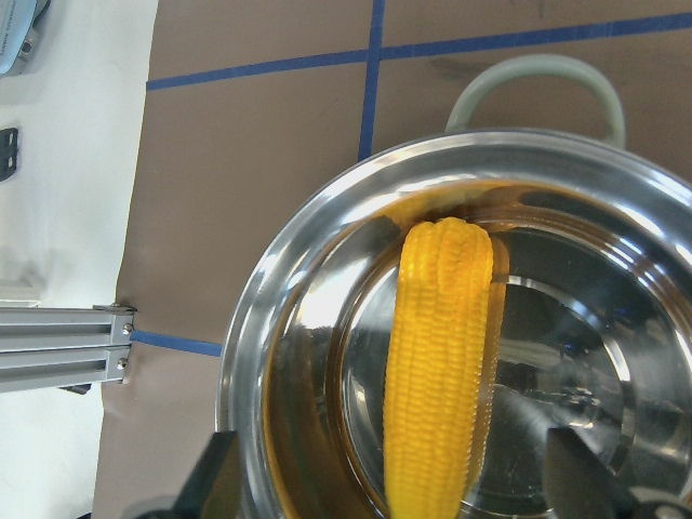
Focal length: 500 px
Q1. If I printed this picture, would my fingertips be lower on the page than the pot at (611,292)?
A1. yes

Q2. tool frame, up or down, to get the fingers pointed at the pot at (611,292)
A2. up

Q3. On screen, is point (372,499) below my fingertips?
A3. yes

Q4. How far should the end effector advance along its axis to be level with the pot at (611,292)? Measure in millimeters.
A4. 88

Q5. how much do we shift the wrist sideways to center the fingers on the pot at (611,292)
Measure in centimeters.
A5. 11.6 to the right

